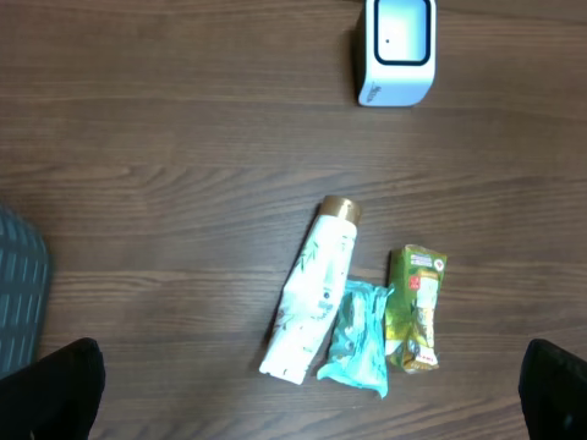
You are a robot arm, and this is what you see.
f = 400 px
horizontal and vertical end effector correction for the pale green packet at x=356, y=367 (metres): right: 0.05 and down: 0.26
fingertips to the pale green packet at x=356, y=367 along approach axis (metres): 0.24
